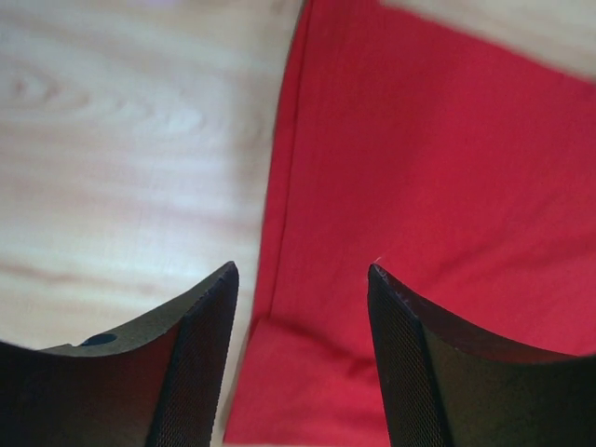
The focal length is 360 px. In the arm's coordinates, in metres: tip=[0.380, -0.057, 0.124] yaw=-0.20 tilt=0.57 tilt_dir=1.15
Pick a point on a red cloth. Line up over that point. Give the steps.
Red cloth: pixel (435, 154)
Going straight down, the gripper lands at: (280, 207)
Gap right in the image ≈ 0.109 m
Gap up in the image ≈ 0.037 m
Image right, in the arm's axes = (cos(yaw), sin(yaw)) = (cos(-0.20), sin(-0.20)) = (0.980, -0.199)
Image up, in the arm's axes = (-sin(yaw), cos(yaw)) = (0.199, 0.980)
Move = gap right × image right + gap up × image up = 0.109 × (0.980, -0.199) + 0.037 × (0.199, 0.980) = (0.114, 0.015) m
New position = tip + move = (0.380, -0.057) + (0.114, 0.015) = (0.494, -0.042) m
Distance to move = √(0.114² + 0.015²) = 0.115 m
Lined up before moving (within 0.02 m)? 0.115 ≥ 0.02, so no
